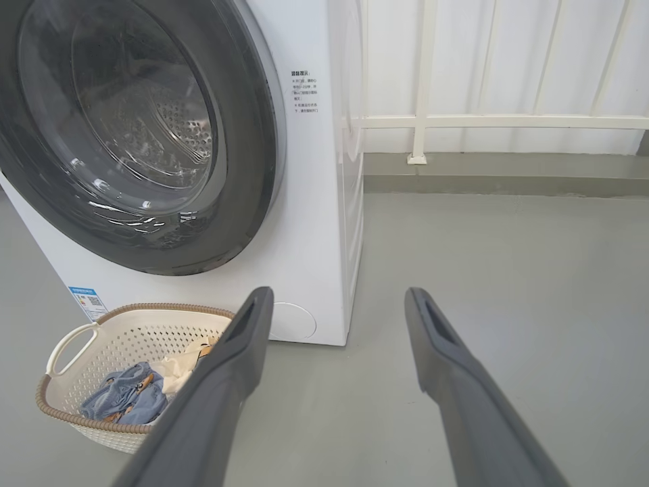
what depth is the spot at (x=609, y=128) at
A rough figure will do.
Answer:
From the viewpoint of this photo, the spot at (x=609, y=128) is 1.07 m away.
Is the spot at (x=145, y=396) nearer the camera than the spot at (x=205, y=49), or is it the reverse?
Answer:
Looking at the spot at (x=145, y=396) and the spot at (x=205, y=49), what sits nearer the lens is the spot at (x=205, y=49).
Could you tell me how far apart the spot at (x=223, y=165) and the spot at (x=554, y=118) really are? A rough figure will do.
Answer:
Measured point to point, the spot at (x=223, y=165) and the spot at (x=554, y=118) are 1.13 m apart.
